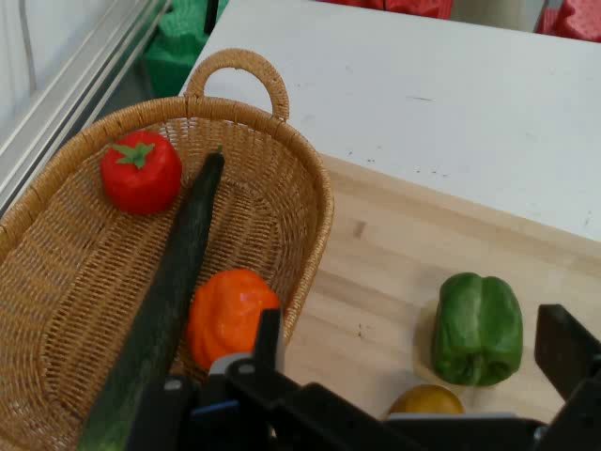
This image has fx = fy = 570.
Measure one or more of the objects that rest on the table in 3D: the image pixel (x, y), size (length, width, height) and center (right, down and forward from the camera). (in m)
- green bell pepper: [478, 338], [0.074, 0.063, 0.062], [0.139, 0.089, 0.465] m

